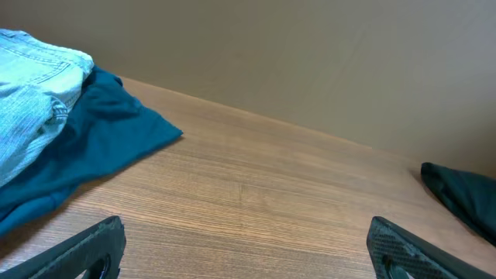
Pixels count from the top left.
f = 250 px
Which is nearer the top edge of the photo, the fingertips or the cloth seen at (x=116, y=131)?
The cloth seen at (x=116, y=131)
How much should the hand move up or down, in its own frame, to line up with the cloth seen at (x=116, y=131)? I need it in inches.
Down 3 inches
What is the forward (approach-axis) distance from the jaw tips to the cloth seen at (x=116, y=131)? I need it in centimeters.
27 centimeters
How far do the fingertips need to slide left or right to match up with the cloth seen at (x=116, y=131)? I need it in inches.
Left 8 inches
